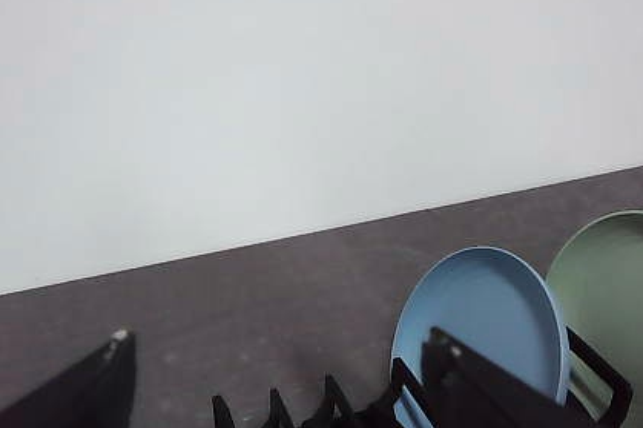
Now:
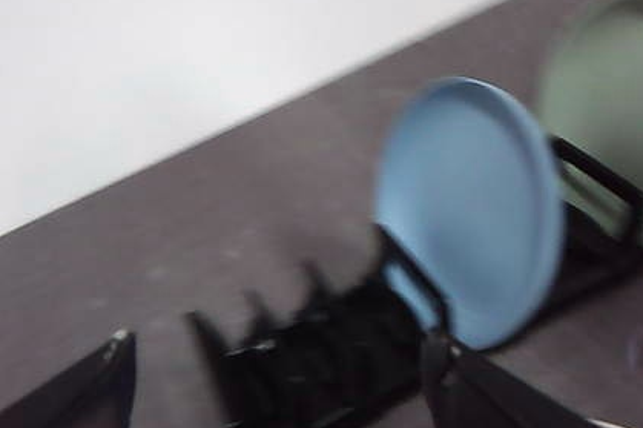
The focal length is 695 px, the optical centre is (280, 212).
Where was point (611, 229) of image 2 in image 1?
[591, 410]
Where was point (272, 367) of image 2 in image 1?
out of view
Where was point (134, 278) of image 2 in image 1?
[148, 358]
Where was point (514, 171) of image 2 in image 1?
[529, 338]
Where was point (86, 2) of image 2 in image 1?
[170, 108]
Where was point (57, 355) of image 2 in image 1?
hidden
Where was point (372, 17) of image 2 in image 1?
[399, 181]
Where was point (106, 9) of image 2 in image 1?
[184, 118]
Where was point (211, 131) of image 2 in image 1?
[237, 242]
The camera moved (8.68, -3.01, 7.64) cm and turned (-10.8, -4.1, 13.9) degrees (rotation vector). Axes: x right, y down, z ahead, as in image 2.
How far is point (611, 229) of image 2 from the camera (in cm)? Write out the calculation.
Same point in image 1: (591, 410)
Lens distortion: small
Corrected for the turn = (591, 410) rotated by (10.8, 4.1, -13.9) degrees = (667, 194)
Parallax in x = 667 - 611 = 56 px
Pixels from centre = 667 - 280 = 387 px
Depth = (focal length · move right - pixels from centre · move ahead) / parallax = (695 · 8.68 - 387 · 7.64) / 56 = (6032.6 - 2956.68) / 56 = 3075.92 / 56 = 54.9 cm
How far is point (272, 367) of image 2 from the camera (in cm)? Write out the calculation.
Same point in image 1: out of view, so can't triangulate
Estimated depth ≈ 55.7 cm
